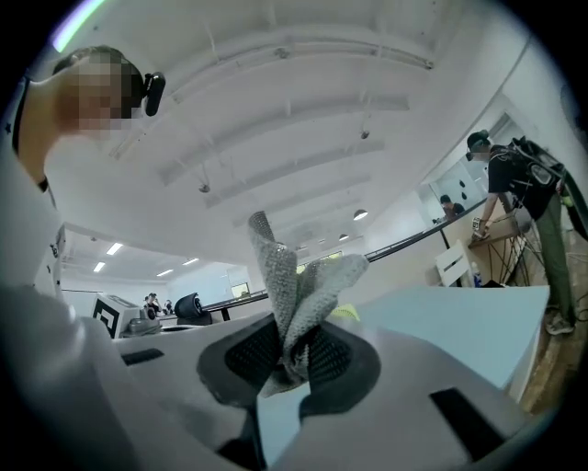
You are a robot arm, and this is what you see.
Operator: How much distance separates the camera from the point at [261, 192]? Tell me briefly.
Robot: The range from the camera to the point at [261, 192] is 3841 mm.
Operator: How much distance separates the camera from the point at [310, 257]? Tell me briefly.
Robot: The range from the camera to the point at [310, 257] is 6742 mm.
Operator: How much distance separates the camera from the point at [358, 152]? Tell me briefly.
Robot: The range from the camera to the point at [358, 152] is 3306 mm.
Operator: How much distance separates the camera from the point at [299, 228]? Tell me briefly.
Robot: The range from the camera to the point at [299, 228] is 6407 mm.
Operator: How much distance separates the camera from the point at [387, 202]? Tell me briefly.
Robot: The range from the camera to the point at [387, 202] is 4496 mm.
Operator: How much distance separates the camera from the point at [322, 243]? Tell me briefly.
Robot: The range from the camera to the point at [322, 243] is 6992 mm.
